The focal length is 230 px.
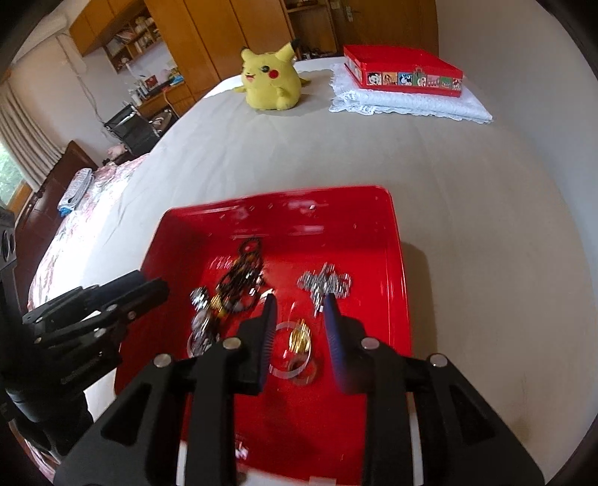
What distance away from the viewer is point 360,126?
349 mm

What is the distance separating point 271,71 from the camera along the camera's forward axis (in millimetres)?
350

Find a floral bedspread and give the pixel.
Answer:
(75,224)

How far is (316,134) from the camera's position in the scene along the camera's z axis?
1.180 ft

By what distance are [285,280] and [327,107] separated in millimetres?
370

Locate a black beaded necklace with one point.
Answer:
(243,273)

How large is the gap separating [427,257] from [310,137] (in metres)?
0.269

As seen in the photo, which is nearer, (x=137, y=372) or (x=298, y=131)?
(x=137, y=372)

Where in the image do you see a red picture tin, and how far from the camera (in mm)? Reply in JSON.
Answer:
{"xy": [404, 71], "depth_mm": 324}

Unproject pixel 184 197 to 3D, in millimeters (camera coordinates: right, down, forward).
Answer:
(-200, -82, 354)

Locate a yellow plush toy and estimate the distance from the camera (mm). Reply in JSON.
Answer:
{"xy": [271, 84], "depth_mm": 372}

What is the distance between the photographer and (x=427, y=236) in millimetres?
220

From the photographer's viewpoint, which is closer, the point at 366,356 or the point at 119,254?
the point at 366,356

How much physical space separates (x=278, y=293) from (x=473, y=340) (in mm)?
202

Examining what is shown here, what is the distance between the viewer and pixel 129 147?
1735mm

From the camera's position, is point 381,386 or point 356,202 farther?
point 356,202

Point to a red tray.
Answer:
(396, 262)

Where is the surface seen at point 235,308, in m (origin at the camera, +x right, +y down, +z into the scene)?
(-0.065, 0.064, 0.222)

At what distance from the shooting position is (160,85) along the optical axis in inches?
74.57

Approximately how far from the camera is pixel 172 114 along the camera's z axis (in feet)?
6.042

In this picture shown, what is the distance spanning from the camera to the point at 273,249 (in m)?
0.256

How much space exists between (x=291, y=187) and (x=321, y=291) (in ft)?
0.507

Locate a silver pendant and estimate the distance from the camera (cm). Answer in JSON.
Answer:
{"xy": [325, 282], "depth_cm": 21.5}
